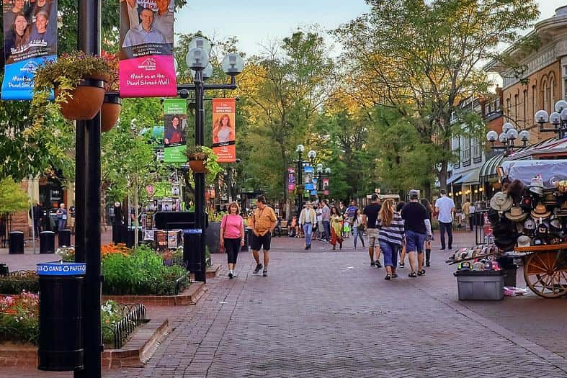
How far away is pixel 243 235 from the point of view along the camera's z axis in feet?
71.2

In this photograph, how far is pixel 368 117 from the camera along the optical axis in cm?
5661

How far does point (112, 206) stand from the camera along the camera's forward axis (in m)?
76.1

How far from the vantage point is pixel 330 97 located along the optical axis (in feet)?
184

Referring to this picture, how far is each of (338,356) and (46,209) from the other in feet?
181

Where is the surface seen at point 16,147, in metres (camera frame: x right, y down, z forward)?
(-3.62, -0.57, 12.98)

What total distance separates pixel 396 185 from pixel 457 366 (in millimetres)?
49182

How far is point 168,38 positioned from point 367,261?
1838cm

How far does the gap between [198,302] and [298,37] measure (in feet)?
143

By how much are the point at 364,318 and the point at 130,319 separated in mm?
3898

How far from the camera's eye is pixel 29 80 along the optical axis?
9221mm

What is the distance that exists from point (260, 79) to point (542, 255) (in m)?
42.6

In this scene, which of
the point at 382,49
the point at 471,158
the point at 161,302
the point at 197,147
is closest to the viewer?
the point at 161,302

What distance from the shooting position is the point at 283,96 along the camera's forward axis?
5742cm

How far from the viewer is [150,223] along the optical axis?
48461mm

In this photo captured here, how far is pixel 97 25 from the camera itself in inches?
328

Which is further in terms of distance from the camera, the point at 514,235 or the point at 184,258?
the point at 184,258

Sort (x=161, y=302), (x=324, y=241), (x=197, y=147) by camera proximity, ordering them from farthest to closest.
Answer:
1. (x=324, y=241)
2. (x=197, y=147)
3. (x=161, y=302)

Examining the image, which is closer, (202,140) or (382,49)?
(202,140)

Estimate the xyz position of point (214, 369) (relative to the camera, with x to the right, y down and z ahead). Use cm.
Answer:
(-68, 178, 945)

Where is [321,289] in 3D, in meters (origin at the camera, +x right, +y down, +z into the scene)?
(0.73, 1.93, 18.23)

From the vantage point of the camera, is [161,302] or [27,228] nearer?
[161,302]

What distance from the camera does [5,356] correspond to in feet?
31.2
